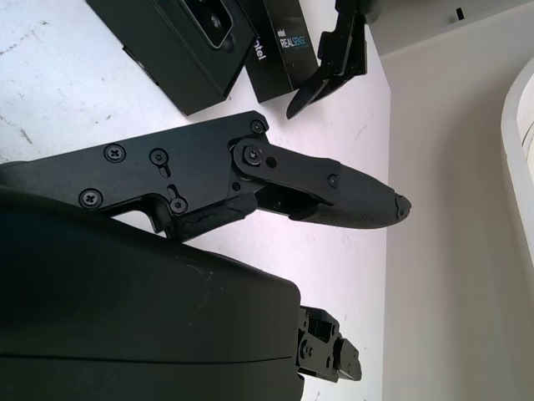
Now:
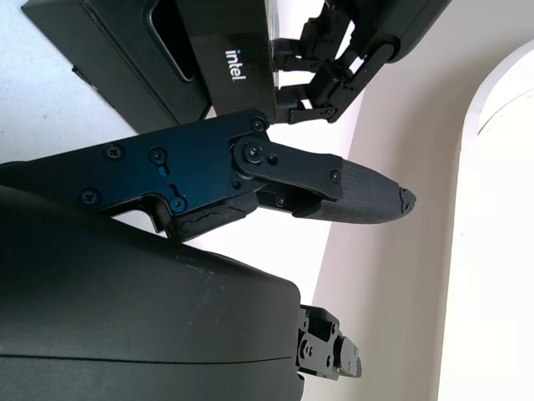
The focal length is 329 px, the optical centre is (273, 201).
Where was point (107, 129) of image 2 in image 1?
[151, 104]
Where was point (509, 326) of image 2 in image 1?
out of view
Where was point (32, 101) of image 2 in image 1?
[90, 66]
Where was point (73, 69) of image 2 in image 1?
[124, 48]
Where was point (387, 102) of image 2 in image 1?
[417, 137]
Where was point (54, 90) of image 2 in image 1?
[107, 61]
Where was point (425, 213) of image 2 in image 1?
[488, 230]
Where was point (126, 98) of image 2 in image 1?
[165, 68]
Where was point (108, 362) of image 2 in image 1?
on the gripper
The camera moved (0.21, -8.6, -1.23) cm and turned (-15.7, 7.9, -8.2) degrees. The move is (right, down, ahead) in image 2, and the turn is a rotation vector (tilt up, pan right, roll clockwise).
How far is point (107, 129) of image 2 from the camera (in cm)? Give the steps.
Same point in image 1: (151, 104)
Lens distortion: small
Without the rotation = (151, 104) rotated by (15.7, -7.9, 8.2) degrees = (99, -42)
Shift in y = -42 − 129 = -171 px
Pixels from centre = -42 − 201 = -243 px
Depth = (focal length × move down − pixels from centre × move ahead) / shift = (329 × (-8.6) − (-243) × (-1.23)) / (-171) = (-2829.4 − 298.89) / (-171) = -3128.29 / (-171) = 18.3 cm
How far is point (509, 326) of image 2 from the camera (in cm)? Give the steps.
Same point in image 1: out of view, so can't triangulate
Depth ≈ 52.8 cm
